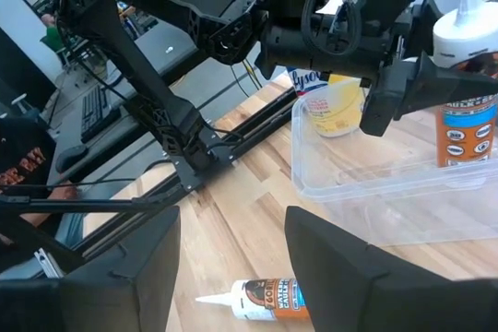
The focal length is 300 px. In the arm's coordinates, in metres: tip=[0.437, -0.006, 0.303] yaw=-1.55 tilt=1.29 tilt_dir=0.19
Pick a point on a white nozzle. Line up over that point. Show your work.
White nozzle: pixel (462, 21)
Going straight down, the gripper lands: below the image
Error right in the image ≈ 0.188 m
Error up in the image ≈ 0.199 m
Image right, in the arm's axes = (cos(yaw), sin(yaw)) = (cos(-1.55), sin(-1.55)) = (0.021, -1.000)
Image up, in the arm's axes = (-sin(yaw), cos(yaw)) = (1.000, 0.021)
Move = error right * image right + error up * image up = 0.188 * (0.021, -1.000) + 0.199 * (1.000, 0.021) = (0.203, -0.184) m
Goal = tip + move = (0.437, -0.006) + (0.203, -0.184) = (0.640, -0.190) m
Length of the move = sqrt(0.203^2 + (-0.184)^2) = 0.274 m
Lined up to begin with (within 0.02 m)? 0.274 >= 0.02, so no
